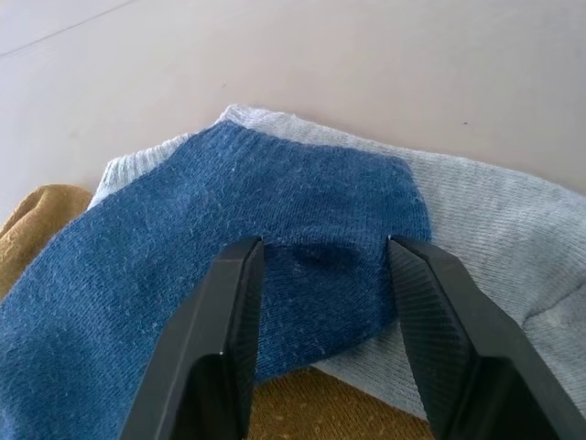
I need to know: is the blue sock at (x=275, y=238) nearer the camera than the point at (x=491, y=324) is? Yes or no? No.
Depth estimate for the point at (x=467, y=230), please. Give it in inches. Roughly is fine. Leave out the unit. 4
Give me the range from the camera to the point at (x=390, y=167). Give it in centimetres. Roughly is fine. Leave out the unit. 12
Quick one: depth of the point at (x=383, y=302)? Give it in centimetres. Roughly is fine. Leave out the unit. 10
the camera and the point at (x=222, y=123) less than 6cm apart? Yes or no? No.
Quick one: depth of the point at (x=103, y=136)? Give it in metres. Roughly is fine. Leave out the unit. 0.19
